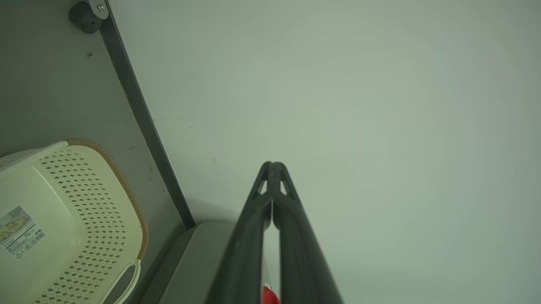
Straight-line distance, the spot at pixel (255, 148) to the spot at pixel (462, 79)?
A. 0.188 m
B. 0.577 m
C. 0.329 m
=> B. 0.577 m
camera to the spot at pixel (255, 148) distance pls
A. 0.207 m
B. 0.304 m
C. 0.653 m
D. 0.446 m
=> C. 0.653 m
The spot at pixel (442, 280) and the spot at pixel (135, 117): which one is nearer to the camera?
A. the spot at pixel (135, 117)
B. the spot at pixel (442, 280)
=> A. the spot at pixel (135, 117)
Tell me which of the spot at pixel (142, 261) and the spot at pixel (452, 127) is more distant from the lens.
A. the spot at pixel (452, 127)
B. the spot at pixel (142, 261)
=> B. the spot at pixel (142, 261)
